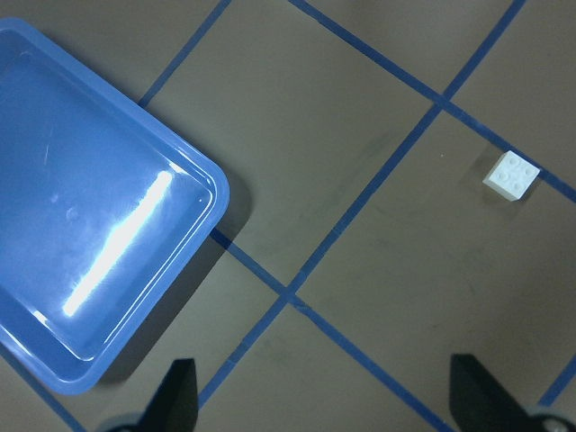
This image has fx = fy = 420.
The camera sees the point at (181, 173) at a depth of 43 cm.
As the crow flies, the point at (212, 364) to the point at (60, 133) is 30 cm.
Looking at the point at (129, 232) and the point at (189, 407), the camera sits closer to the point at (189, 407).
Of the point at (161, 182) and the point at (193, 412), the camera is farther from the point at (161, 182).
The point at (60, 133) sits 45 cm from the camera.
